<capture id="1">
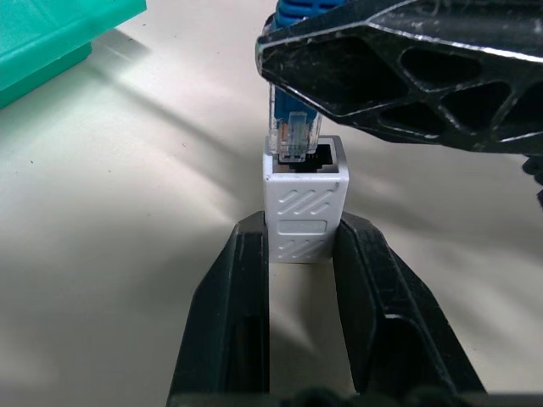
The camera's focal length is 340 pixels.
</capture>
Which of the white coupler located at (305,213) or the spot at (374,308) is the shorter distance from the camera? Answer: spot at (374,308)
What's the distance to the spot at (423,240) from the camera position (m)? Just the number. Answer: 0.112
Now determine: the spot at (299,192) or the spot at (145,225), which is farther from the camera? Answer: spot at (145,225)
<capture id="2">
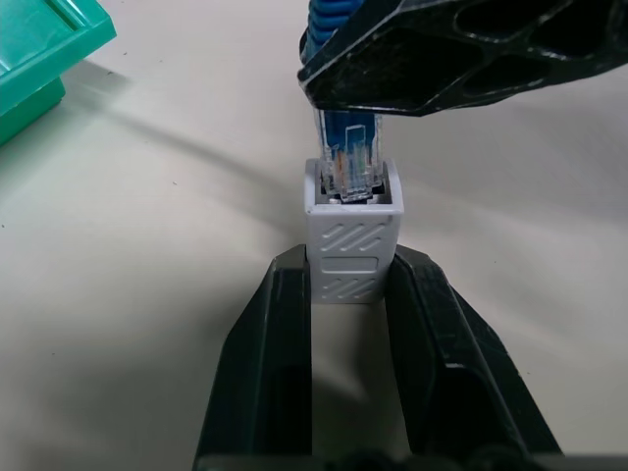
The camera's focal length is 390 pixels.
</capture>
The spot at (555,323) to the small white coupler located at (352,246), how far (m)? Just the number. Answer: 0.059
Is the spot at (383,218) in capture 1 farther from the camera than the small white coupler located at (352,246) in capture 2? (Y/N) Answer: Y.
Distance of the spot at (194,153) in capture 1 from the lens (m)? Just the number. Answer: 0.127
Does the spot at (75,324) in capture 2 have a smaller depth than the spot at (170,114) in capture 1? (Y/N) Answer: Y.
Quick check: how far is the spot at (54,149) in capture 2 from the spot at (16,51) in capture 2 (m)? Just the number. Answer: 0.034
